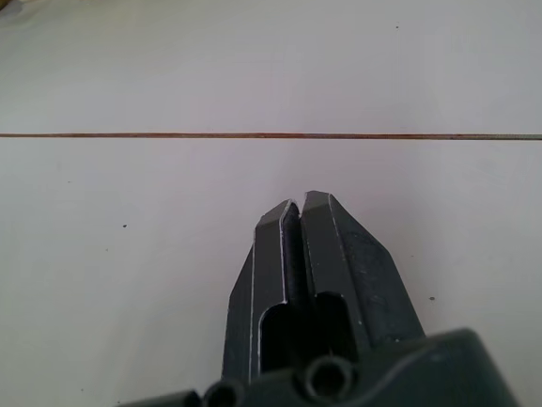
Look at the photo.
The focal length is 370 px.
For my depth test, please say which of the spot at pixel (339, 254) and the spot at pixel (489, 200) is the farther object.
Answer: spot at pixel (489, 200)
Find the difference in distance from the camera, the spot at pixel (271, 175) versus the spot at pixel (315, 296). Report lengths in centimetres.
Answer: 7.1
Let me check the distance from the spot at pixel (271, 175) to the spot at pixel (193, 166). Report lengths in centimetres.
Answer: 3.6
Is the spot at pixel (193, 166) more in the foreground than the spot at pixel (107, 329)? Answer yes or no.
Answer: no
